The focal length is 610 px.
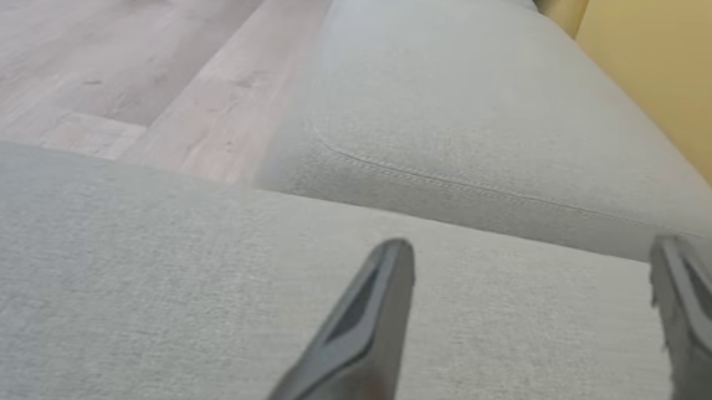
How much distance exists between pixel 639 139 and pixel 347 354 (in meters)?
0.799

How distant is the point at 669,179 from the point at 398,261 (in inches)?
27.42

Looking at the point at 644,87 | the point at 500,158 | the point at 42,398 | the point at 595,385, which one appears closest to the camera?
the point at 42,398

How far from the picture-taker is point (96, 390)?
0.877 feet

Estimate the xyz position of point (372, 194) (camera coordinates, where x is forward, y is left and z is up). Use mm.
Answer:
(593, -17, 5)

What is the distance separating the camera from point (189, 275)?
34.0cm

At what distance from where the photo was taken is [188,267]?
0.347 meters

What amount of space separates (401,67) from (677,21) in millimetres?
608

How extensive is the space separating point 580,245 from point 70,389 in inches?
19.00

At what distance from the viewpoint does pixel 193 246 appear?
1.200 feet

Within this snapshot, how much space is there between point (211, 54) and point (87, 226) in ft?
4.614

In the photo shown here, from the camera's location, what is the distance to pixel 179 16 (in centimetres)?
190.4

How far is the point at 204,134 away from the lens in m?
1.297

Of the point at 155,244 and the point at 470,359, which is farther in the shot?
the point at 155,244

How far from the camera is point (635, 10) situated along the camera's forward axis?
121.0cm

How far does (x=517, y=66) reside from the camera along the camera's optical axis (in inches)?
35.48

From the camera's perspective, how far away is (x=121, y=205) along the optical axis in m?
0.396

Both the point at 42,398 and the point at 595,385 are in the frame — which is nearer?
the point at 42,398

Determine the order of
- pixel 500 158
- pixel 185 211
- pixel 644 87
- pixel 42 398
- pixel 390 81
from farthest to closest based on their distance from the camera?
pixel 644 87, pixel 390 81, pixel 500 158, pixel 185 211, pixel 42 398

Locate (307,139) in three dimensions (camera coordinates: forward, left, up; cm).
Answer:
(62.9, 4.4, 5.9)

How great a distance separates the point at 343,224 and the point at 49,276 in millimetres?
164

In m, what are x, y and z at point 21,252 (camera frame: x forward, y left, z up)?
(0.339, 0.155, -0.025)

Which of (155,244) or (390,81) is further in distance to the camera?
(390,81)
